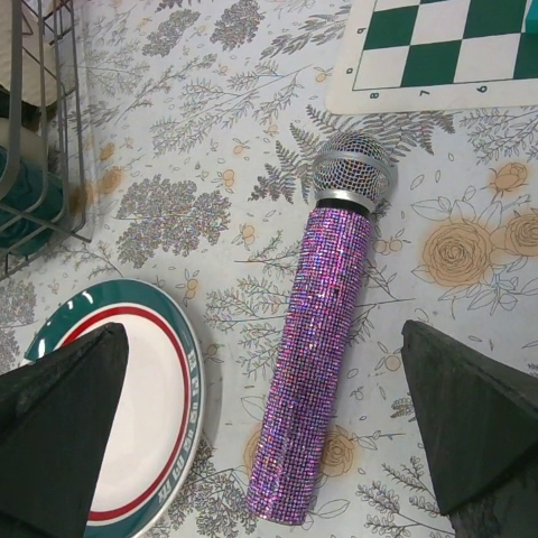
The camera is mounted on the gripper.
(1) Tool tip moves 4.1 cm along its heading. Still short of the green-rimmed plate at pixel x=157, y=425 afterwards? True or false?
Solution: True.
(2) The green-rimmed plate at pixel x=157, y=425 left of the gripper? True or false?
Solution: True.
